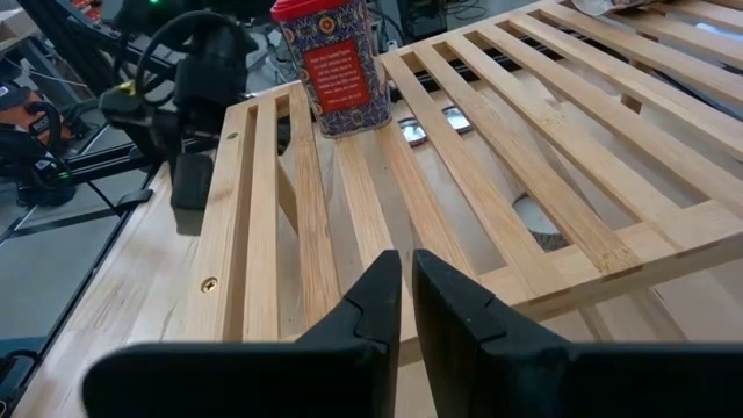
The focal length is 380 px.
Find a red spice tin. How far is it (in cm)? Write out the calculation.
Pixel: (326, 27)
Edges: (297, 71), (374, 51)
Span in the image = √((374 - 297)² + (71 - 51)²) = 80 px
Physical span ≈ 4.6 cm
Distance from the camera = focal length · physical span / span in the image = 380 · 4.6 / 80 = 21.8 cm
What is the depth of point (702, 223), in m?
0.136
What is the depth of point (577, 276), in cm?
13.2
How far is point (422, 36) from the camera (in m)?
2.423
